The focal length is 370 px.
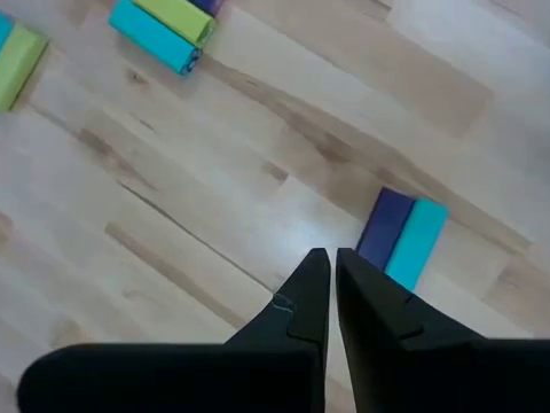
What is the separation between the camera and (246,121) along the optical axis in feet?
0.98

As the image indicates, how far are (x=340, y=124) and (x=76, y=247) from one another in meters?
0.25

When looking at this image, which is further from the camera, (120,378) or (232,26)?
(232,26)

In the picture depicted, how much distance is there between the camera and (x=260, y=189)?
0.30 m

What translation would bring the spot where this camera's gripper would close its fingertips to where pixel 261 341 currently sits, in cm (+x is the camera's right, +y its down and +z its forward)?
(-2.1, 0.3, -5.0)

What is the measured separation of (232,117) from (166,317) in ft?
0.58

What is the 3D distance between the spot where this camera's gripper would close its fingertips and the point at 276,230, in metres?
0.19

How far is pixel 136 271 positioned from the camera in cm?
33.0

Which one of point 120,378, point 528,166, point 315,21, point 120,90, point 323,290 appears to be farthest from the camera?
point 120,90

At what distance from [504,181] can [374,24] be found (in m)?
0.15

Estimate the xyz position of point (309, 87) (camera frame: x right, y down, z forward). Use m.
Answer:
(0.028, -0.091, 0.285)

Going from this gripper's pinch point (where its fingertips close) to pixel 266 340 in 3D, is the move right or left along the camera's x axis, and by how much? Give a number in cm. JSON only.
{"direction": "left", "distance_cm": 2.0}

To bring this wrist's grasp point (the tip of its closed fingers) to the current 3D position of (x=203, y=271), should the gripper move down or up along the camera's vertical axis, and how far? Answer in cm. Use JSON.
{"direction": "down", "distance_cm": 3.6}

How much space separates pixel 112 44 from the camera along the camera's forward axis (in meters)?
0.32

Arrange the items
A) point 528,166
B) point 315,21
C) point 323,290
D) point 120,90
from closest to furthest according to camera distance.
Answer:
point 323,290
point 528,166
point 315,21
point 120,90

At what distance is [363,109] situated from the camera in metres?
0.28

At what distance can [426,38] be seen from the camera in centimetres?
26.2

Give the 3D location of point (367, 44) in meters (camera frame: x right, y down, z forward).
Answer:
(0.069, -0.121, 0.273)

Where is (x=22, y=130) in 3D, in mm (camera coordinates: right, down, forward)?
(-225, -68, 349)

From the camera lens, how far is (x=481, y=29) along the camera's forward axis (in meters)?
0.25

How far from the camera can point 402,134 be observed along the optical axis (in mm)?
271

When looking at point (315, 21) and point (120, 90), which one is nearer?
point (315, 21)

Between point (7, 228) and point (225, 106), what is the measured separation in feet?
0.77

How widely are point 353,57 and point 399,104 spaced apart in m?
0.05

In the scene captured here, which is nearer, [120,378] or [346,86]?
[120,378]

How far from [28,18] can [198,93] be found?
174mm

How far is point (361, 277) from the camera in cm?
8.3
